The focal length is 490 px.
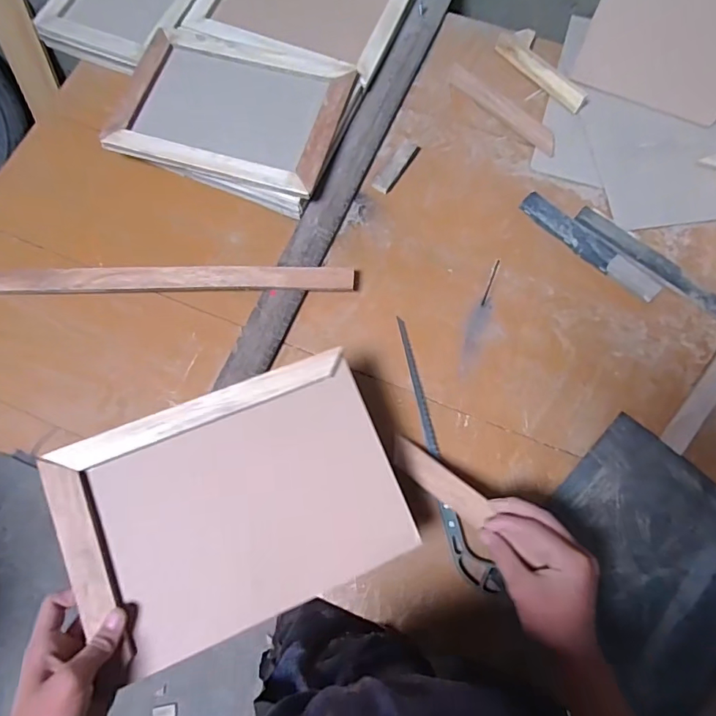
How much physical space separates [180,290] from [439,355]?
0.341m

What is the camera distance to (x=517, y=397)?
1.948ft

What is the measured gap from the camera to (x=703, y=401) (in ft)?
1.883

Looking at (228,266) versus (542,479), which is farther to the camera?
(228,266)

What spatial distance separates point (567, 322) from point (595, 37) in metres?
0.409

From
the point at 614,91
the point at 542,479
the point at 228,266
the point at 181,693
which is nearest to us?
the point at 542,479

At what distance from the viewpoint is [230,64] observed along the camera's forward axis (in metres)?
0.673

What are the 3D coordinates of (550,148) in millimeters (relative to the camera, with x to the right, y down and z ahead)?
(268, -291, 680)

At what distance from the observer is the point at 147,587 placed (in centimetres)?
44.1

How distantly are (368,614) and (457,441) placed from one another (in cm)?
21.2

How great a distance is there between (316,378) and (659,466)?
39.4 centimetres

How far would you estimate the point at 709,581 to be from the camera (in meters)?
0.511

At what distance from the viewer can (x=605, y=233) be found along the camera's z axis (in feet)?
2.080

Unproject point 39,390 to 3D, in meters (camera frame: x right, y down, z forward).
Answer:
(-0.395, 0.040, 0.607)

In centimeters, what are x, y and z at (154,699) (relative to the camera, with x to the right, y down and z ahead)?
(-48.9, 82.3, 118.2)

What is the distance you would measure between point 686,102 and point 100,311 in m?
0.829

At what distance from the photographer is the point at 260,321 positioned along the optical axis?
1.988ft

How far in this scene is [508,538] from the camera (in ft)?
1.516

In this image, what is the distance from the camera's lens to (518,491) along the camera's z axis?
1.819 ft

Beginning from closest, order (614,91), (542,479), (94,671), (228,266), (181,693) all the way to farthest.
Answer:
1. (94,671)
2. (542,479)
3. (228,266)
4. (614,91)
5. (181,693)

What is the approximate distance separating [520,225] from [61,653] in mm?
660

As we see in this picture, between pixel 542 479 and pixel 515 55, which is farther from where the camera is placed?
pixel 515 55

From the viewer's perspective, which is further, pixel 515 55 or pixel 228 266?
pixel 515 55
